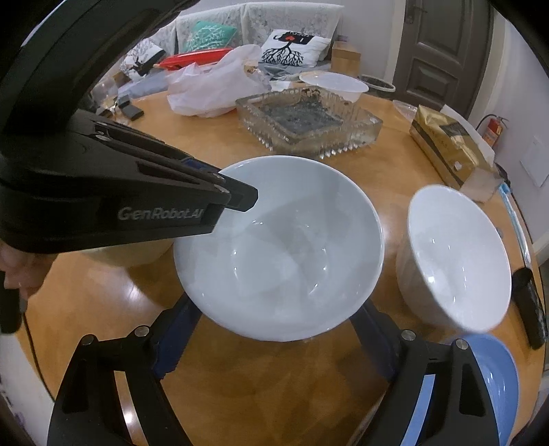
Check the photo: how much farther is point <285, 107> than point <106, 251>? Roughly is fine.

approximately 7 inches

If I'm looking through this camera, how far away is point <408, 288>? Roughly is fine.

approximately 5 inches

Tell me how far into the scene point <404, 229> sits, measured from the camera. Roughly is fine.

approximately 7 inches

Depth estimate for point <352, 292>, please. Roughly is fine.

approximately 4 inches

